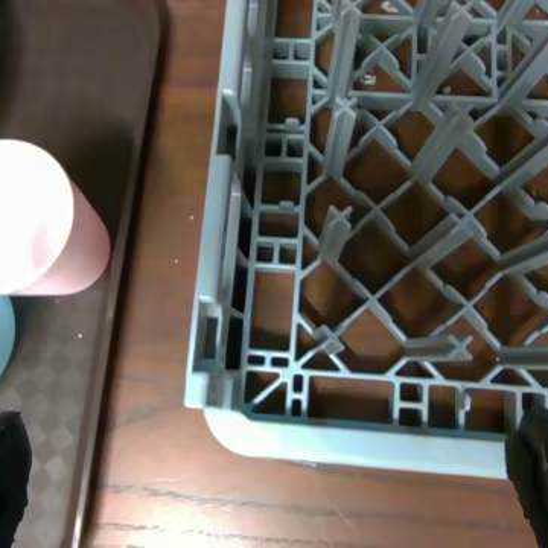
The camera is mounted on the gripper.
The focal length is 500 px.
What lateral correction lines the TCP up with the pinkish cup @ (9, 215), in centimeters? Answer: left: 14 cm
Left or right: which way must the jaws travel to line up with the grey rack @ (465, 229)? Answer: right
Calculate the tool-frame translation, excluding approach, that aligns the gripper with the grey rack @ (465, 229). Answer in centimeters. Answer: right: 11 cm, then down: 2 cm
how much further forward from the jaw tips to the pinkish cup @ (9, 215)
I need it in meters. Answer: 0.19 m
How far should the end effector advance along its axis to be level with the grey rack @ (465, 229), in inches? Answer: 8 in
